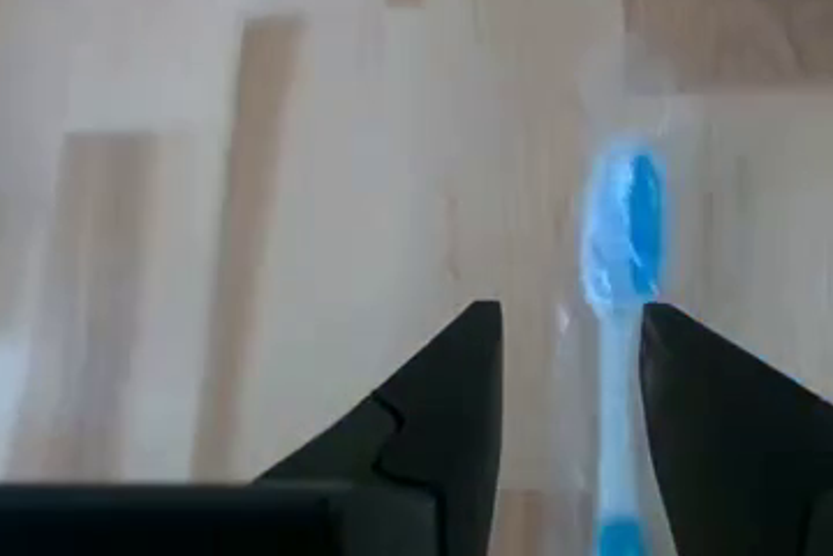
Report fingertip-to-wrapped blue-and-white toothbrush at [623, 251] range. Tell me briefly.
Answer: I estimate 31 millimetres.
